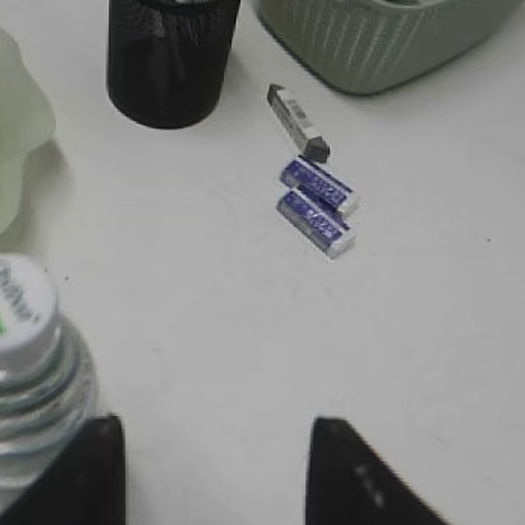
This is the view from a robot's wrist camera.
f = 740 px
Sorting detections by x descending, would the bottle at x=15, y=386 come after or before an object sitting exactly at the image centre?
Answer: After
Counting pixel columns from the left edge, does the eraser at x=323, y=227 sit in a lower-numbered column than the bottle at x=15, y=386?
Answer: No
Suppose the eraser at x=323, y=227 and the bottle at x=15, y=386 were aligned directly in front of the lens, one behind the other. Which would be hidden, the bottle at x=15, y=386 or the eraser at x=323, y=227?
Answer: The eraser
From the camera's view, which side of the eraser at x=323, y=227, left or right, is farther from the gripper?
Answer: Right
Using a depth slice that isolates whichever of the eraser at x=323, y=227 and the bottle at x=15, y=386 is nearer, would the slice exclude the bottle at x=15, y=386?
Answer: No
